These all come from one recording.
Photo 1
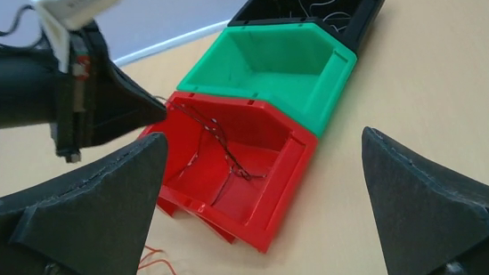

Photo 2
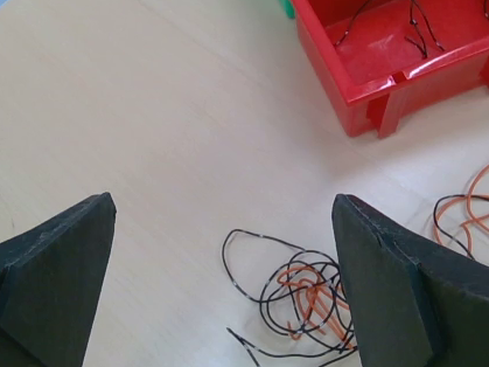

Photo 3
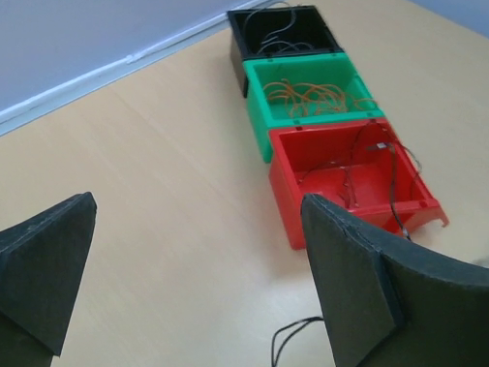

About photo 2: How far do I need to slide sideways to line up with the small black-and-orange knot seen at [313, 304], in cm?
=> 5.4 right
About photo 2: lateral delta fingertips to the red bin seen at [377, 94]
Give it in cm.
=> 8.7 right
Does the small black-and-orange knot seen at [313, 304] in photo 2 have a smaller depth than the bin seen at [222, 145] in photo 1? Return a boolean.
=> true
